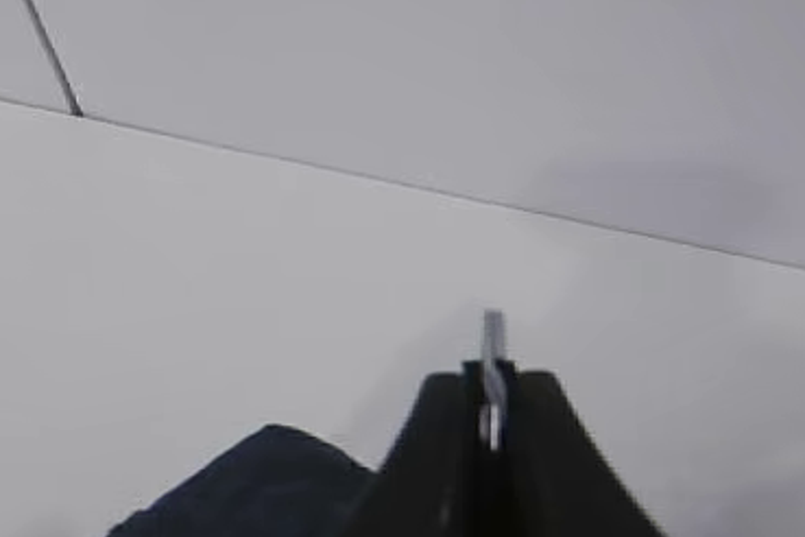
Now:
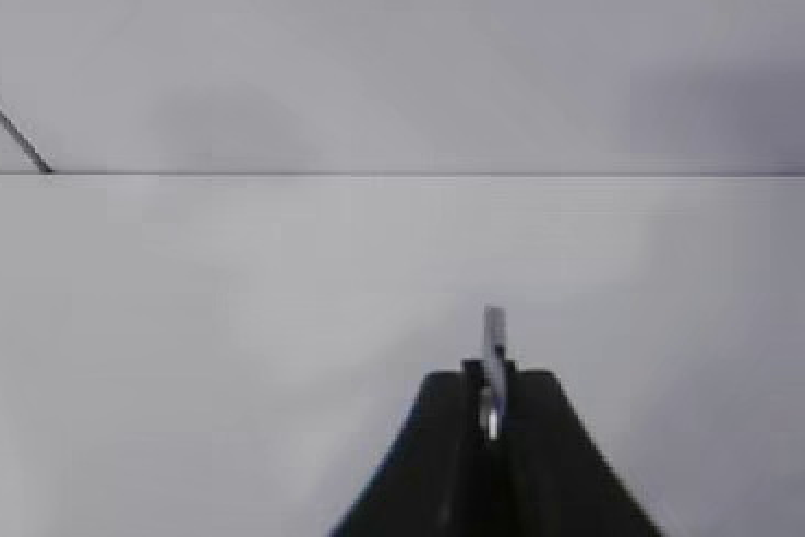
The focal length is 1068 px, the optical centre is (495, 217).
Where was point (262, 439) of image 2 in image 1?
[262, 386]
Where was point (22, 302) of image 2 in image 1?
[46, 225]
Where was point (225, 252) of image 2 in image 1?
[243, 220]
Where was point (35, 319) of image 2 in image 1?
[58, 243]
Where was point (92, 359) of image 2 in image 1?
[110, 288]
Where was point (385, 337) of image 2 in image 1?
[380, 321]
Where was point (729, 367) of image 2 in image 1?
[669, 400]
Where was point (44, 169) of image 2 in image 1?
[76, 111]
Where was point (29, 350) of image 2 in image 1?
[50, 269]
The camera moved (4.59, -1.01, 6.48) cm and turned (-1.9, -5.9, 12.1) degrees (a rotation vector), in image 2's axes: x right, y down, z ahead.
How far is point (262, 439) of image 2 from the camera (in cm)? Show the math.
In image 1: (262, 386)
Lens distortion: small
With the camera's turn undone = (262, 386) rotated by (1.9, 5.9, -12.1) degrees = (411, 380)
Disparity in x = 411 - 262 = 149 px
Pixels from centre = 411 - 495 = -84 px
Depth = (focal length × move right - pixels from centre × move ahead) / disparity = (1068 × 4.59 - (-84) × 6.48) / 149 = (4902.12 - (-544.32)) / 149 = 5446.44 / 149 = 36.6 cm
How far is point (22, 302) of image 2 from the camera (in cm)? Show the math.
In image 1: (46, 225)
Lens distortion: small
With the camera's turn undone = (46, 225) rotated by (1.9, 5.9, -12.1) degrees = (178, 269)
Disparity in x = 178 - 22 = 156 px
Pixels from centre = 178 - 495 = -317 px
Depth = (focal length × move right - pixels from centre × move ahead) / disparity = (1068 × 4.59 - (-317) × 6.48) / 156 = (4902.12 - (-2054.16)) / 156 = 6956.28 / 156 = 44.6 cm
